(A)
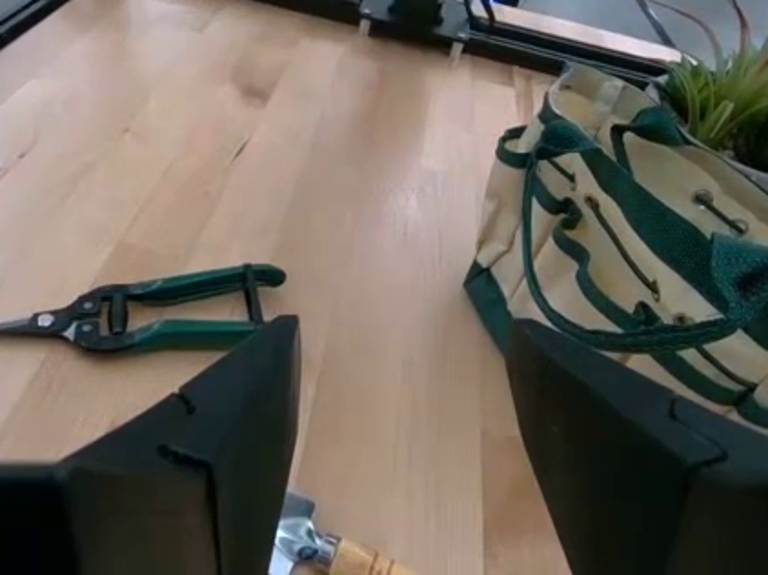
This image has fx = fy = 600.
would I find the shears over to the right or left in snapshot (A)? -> Left.
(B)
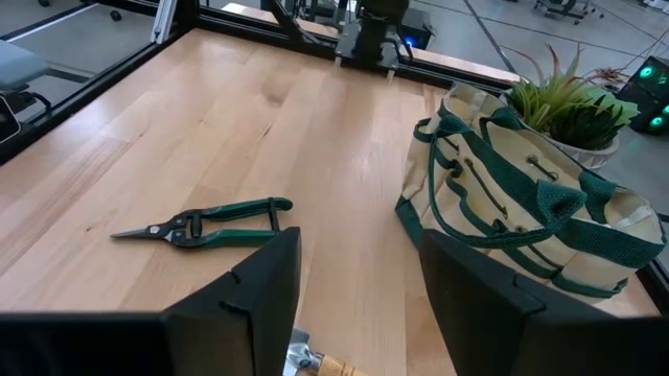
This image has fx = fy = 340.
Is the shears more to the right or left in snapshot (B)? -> Left.
